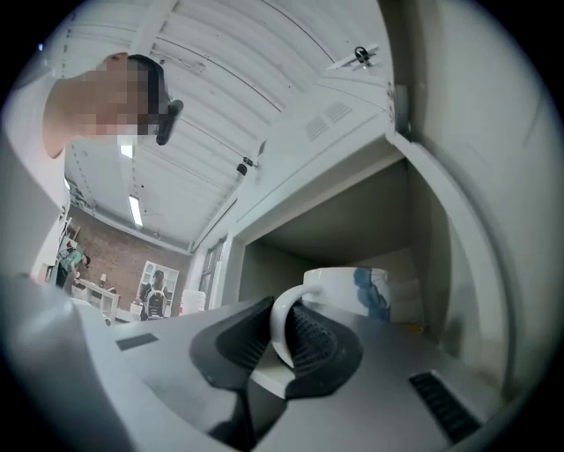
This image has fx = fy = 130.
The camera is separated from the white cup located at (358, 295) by 0.094 metres.
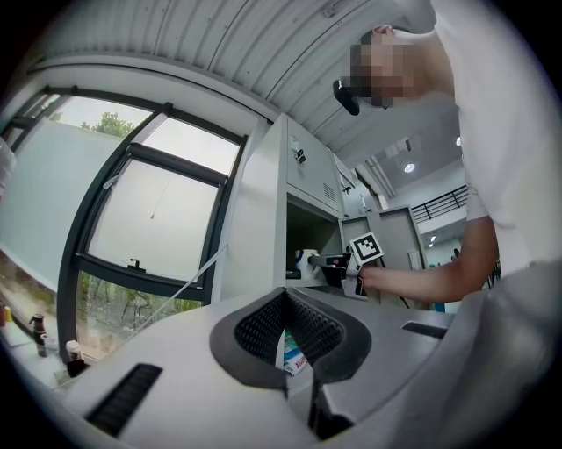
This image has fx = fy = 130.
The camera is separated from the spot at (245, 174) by 0.697 metres.
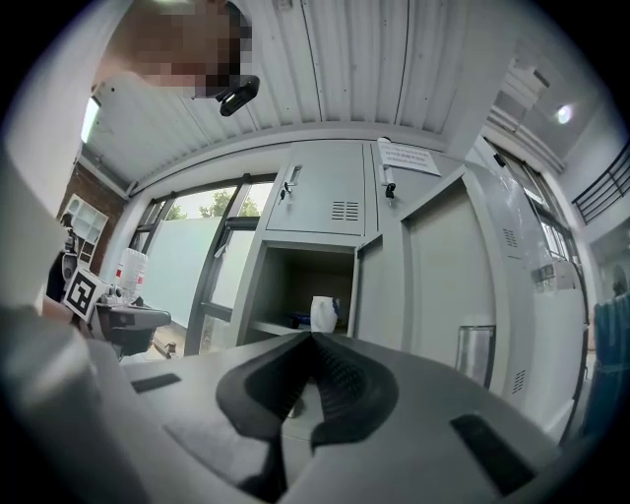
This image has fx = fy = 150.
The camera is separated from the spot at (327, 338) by 0.098 metres.
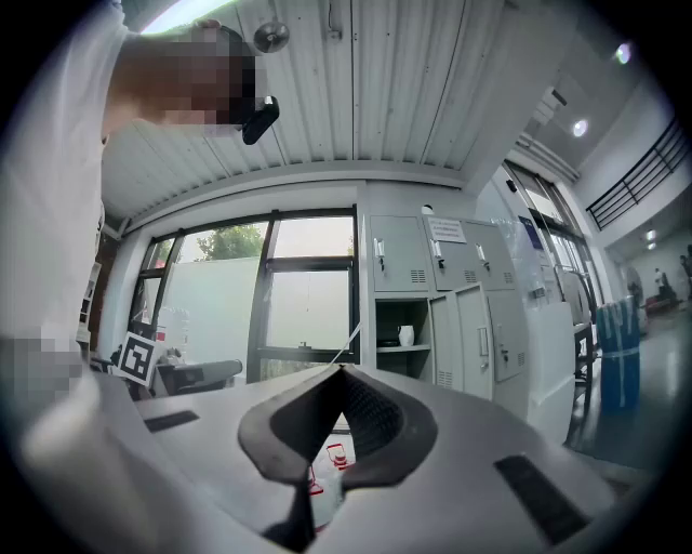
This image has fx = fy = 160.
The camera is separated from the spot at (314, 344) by 1.298 metres.
